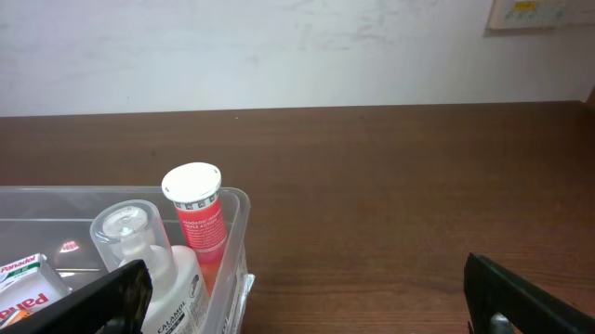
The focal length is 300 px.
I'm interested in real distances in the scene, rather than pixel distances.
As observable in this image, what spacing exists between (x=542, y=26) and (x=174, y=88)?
0.68 meters

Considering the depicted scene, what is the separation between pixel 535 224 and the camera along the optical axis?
12.88 inches

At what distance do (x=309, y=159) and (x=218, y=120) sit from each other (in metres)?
0.23

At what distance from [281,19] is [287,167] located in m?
0.28

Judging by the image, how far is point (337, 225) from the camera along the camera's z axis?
0.34 m

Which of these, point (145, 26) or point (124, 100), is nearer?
point (145, 26)

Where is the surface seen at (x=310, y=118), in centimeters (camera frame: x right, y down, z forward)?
(3.1, -9.1, 57.4)

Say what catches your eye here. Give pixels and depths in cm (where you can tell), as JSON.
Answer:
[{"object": "white bottle", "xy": [153, 269], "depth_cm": 8.9}, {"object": "wall panel", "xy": [535, 11]}, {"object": "red tube", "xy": [198, 218], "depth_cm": 17.8}, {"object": "pale wall", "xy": [279, 46], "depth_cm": 55.3}]

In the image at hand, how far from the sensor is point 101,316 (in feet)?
0.22

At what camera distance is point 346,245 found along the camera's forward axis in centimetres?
31.4

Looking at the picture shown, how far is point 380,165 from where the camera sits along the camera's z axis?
434mm

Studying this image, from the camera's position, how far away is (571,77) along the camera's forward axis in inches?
22.60

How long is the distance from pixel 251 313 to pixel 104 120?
533 millimetres

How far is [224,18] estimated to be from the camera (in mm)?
526

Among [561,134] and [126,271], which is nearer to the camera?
[126,271]

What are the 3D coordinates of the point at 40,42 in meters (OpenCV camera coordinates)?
(-0.466, -0.227, 0.548)

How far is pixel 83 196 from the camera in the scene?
9.56 inches

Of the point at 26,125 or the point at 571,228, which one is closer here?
the point at 571,228
